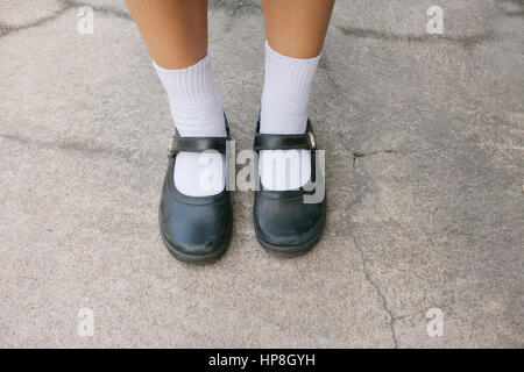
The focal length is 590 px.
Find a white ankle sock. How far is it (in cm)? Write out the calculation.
Pixel: (285, 119)
Opposite edges: (283, 190), (288, 57)
Span in the image = √((288 − 283)² + (190 − 57)²) = 133 px
Physical span ≈ 16.8 cm
Depth = focal length × physical span / span in the image = 590 × 16.8 / 133 = 74.5 cm
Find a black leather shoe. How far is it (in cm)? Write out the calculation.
Pixel: (195, 213)
Opposite edges: (192, 137), (196, 263)
Span in the image = √((196 − 192)² + (263 − 137)²) = 126 px
Physical span ≈ 15.9 cm
Depth = focal length × physical span / span in the image = 590 × 15.9 / 126 = 74.5 cm
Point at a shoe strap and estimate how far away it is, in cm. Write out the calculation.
Pixel: (285, 141)
Opposite edges: (254, 143), (314, 140)
Span in the image = √((314 − 254)² + (143 − 140)²) = 60 px
Physical span ≈ 7.8 cm
Depth = focal length × physical span / span in the image = 590 × 7.8 / 60 = 76.7 cm
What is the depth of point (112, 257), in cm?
76.1
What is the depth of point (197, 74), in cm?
69.9
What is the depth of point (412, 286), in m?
0.741
